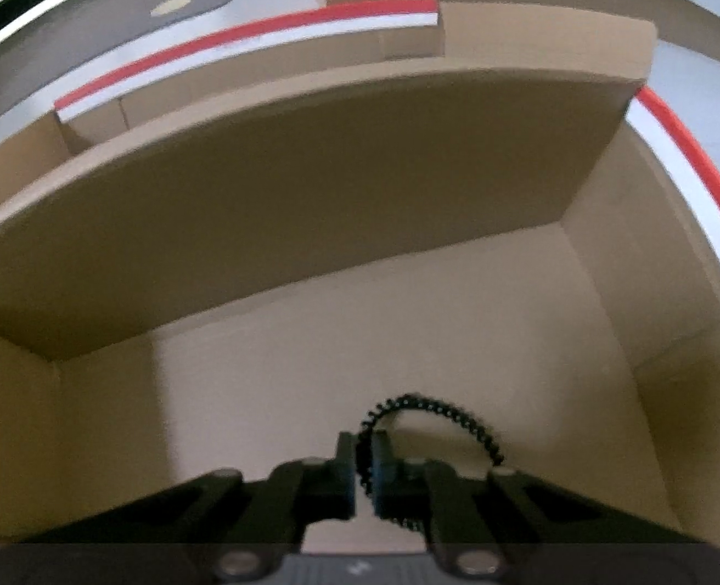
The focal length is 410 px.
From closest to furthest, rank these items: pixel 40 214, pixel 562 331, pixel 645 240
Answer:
pixel 40 214 → pixel 645 240 → pixel 562 331

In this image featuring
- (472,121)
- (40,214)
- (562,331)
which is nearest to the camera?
(40,214)

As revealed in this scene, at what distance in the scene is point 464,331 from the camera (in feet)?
0.585

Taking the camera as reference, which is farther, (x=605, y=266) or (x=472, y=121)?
(x=605, y=266)

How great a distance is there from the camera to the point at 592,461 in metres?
0.152

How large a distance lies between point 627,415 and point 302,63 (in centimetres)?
29.3

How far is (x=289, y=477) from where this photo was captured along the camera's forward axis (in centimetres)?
8.1

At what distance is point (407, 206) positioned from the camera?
0.521 ft

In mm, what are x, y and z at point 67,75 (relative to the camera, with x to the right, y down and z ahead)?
(-328, -261, 324)

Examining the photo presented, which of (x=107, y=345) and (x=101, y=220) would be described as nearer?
(x=101, y=220)

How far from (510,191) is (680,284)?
8.7 cm

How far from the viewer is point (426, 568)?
0.153ft

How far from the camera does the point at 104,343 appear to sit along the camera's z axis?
17.1 cm

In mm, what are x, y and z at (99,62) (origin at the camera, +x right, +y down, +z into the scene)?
(-282, -263, 325)

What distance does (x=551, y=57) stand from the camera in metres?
0.111

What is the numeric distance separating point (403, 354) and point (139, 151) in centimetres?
13.0

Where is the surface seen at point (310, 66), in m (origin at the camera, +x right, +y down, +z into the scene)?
(-0.035, -0.162, 0.256)

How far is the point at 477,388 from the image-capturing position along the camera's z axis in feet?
0.551

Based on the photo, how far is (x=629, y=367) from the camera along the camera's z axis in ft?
0.556

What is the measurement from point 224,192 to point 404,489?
0.101 metres

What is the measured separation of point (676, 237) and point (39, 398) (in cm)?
29.4

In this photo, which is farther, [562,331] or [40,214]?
[562,331]

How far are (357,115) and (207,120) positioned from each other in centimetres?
4.2
